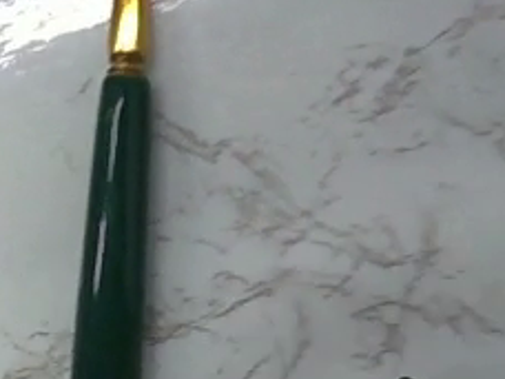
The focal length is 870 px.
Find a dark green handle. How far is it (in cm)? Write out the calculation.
Location: (114, 264)
Edge pixels: (83, 271), (145, 275)
Size in the image = sqrt((145 - 83)**2 + (275 - 271)**2) = 62 px
Actual size ~ 1.3 cm
Distance = focal length * actual size / size in the image = 870 * 1.3 / 62 = 18.2 cm
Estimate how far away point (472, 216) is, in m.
0.175
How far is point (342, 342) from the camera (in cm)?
18.1
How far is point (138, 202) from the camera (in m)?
0.174
